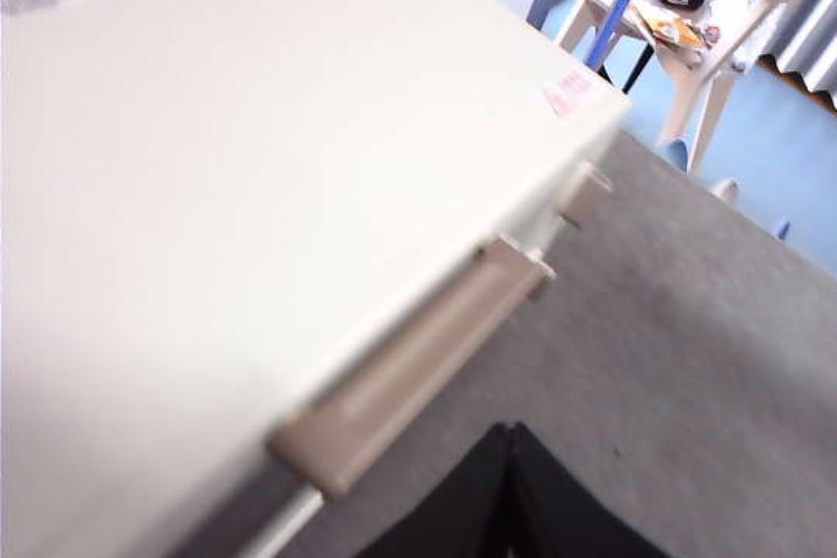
### Need the left-right offset of the tan bar handle wrt the fingertips. Answer in centimeters. Just the number. Use signs: + is right.
-3

### Along the line the hand is pointing, how far ahead of the fingertips does the tan bar handle lie? Answer in centimeters. Just the number.
12

